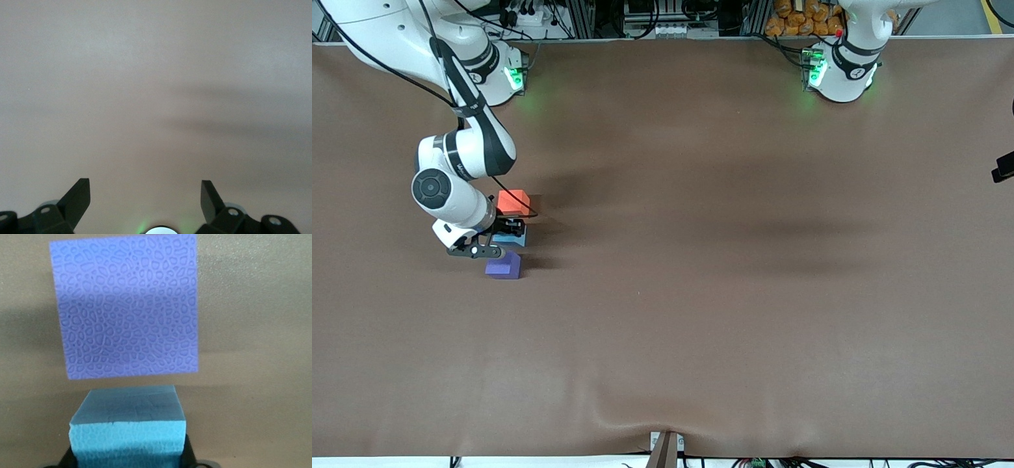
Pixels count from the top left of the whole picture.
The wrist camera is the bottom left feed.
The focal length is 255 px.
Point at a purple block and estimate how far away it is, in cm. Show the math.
Pixel: (126, 307)
Edge pixels: (58, 310), (197, 302)
Apparent size = √((197 − 58)² + (310 − 302)²) = 139 px
Real size ≈ 5.7 cm
Distance from the camera = focal length × real size / apparent size = 255 × 5.7 / 139 = 10.5 cm
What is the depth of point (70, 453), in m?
0.136
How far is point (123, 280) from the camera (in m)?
0.101
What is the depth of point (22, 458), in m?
0.197
